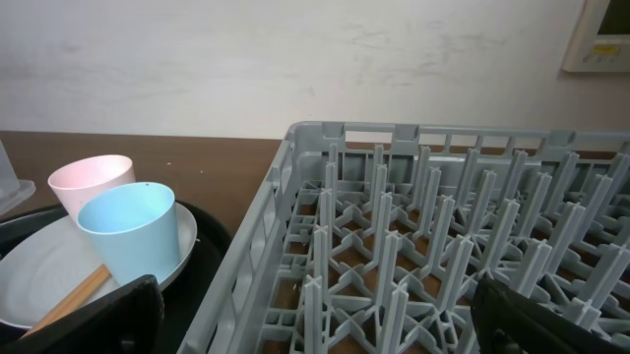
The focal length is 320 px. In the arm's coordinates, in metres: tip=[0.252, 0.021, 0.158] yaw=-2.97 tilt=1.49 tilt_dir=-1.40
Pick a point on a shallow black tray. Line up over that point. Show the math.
Shallow black tray: at (184, 293)
Spot straight below the gripper: below the picture
Offset right in the picture ≈ -0.126 m
Offset up in the picture ≈ 0.147 m
Picture right, in the arm's axes = (cos(yaw), sin(yaw)) = (cos(-2.97), sin(-2.97)) = (-0.985, -0.171)
Picture up, in the arm's axes = (-sin(yaw), cos(yaw)) = (0.171, -0.985)
Move = offset right × picture right + offset up × picture up = -0.126 × (-0.985, -0.171) + 0.147 × (0.171, -0.985) = (0.149, -0.123) m
New position = tip + move = (0.252, 0.021) + (0.149, -0.123) = (0.401, -0.102) m
Distance to move = √(0.149² + (-0.123)²) = 0.193 m
Lined up before moving (within 0.02 m)? 0.193 ≥ 0.02, so no
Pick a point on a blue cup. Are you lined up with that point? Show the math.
Blue cup: at (128, 219)
Spot straight below the gripper: below the picture
Offset right in the picture ≈ -0.182 m
Offset up in the picture ≈ 0.185 m
Picture right, in the arm's axes = (cos(yaw), sin(yaw)) = (cos(-2.97), sin(-2.97)) = (-0.985, -0.171)
Picture up, in the arm's axes = (-sin(yaw), cos(yaw)) = (0.171, -0.985)
Move = offset right × picture right + offset up × picture up = -0.182 × (-0.985, -0.171) + 0.185 × (0.171, -0.985) = (0.211, -0.151) m
New position = tip + move = (0.252, 0.021) + (0.211, -0.151) = (0.463, -0.130) m
Distance to move = √(0.211² + (-0.151)²) = 0.259 m
Lined up (within 0.02 m)? 0.259 ≥ 0.02, so no
